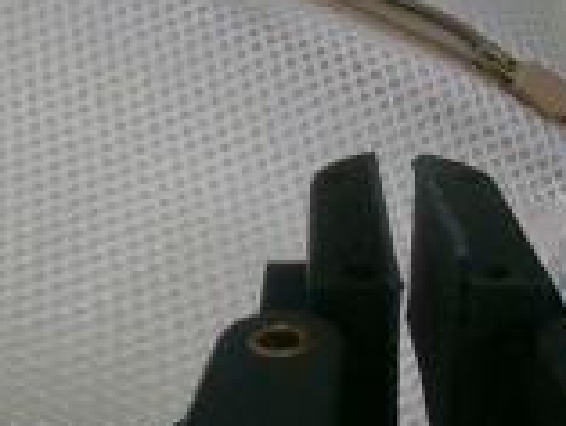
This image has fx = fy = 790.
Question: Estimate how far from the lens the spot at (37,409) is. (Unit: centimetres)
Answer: ~14.3 cm

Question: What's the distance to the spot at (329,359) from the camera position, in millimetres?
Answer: ~62 mm

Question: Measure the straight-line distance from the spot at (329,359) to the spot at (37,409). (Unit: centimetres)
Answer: ~9.7 cm

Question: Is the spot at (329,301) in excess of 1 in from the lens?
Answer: yes

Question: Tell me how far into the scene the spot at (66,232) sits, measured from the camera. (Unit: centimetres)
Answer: ~17.6 cm

